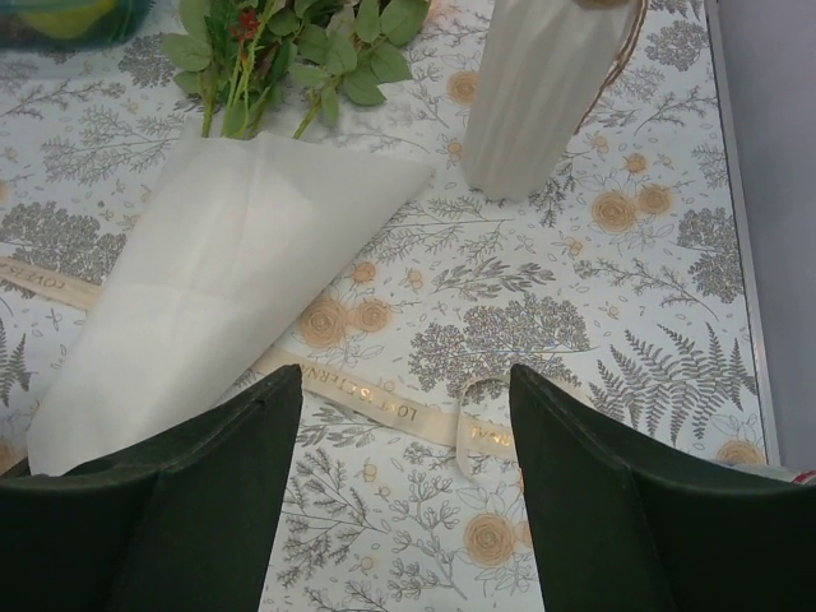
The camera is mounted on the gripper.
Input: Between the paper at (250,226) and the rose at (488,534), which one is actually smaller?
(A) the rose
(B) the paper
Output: A
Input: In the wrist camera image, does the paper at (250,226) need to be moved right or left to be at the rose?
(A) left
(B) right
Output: B
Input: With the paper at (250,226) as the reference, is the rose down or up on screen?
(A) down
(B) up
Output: A
